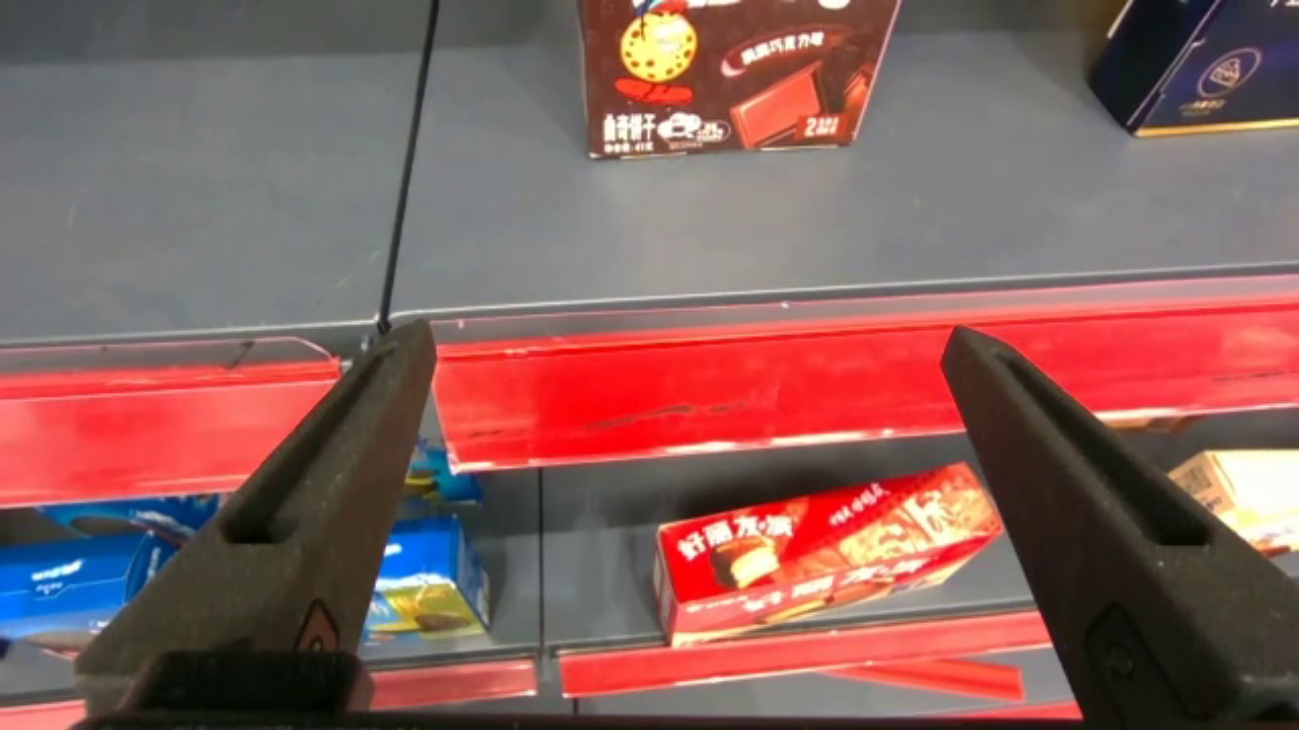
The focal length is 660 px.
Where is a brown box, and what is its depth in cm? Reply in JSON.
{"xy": [719, 74], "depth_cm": 19.5}
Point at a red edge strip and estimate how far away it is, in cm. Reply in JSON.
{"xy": [634, 670], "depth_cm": 50.9}
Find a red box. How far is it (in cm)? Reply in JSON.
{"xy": [764, 564], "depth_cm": 44.3}
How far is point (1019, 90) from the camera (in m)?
0.239
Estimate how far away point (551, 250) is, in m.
0.193
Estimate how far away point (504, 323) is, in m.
0.181
